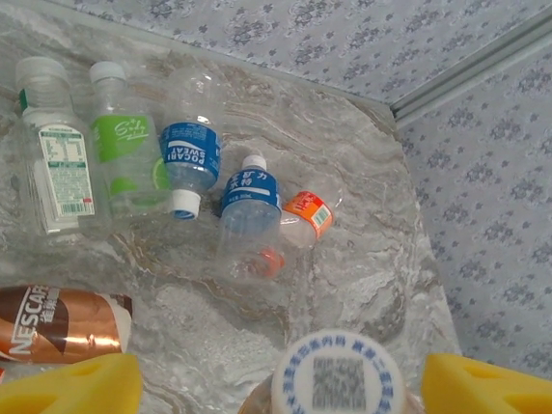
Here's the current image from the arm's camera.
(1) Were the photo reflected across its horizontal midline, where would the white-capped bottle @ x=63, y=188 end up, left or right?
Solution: Left
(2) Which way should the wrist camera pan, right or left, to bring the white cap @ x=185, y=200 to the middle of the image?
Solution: Left
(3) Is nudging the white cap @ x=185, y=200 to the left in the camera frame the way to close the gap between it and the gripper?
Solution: No
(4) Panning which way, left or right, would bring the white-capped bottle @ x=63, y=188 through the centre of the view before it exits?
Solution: Left
